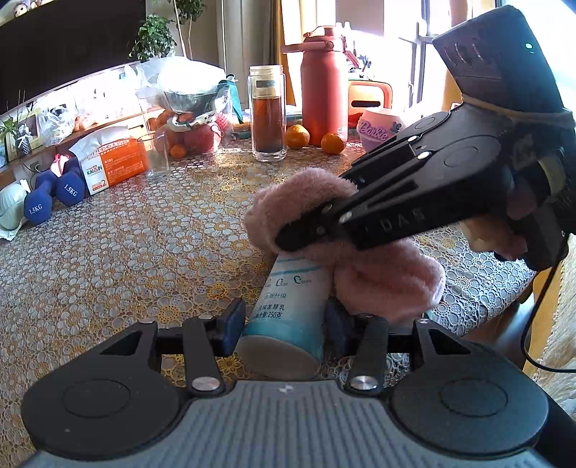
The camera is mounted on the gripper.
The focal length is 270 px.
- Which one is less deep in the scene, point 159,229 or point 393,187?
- point 393,187
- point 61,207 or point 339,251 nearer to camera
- point 339,251
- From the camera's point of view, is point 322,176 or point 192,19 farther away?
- point 192,19
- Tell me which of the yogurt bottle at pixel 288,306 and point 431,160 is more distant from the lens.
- the yogurt bottle at pixel 288,306
